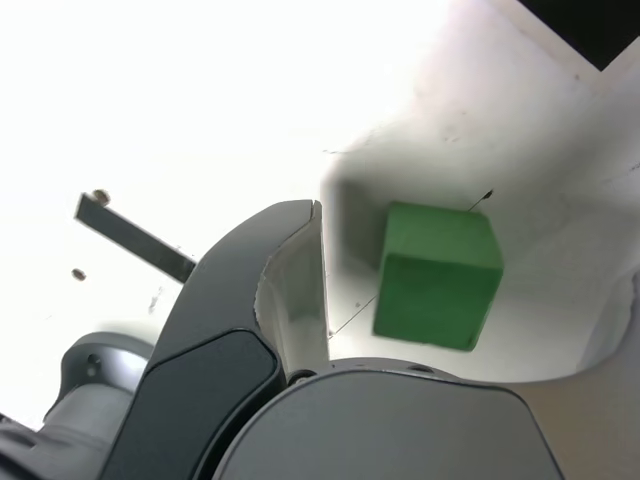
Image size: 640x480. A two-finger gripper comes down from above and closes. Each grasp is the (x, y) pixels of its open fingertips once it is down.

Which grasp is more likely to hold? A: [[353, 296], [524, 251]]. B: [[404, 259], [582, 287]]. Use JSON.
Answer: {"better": "A", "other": "finger_hits_object"}

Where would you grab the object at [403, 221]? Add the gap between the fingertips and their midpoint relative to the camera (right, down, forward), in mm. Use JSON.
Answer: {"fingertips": [[344, 257], [514, 281]], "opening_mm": 71, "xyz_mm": [47, 12, 166]}

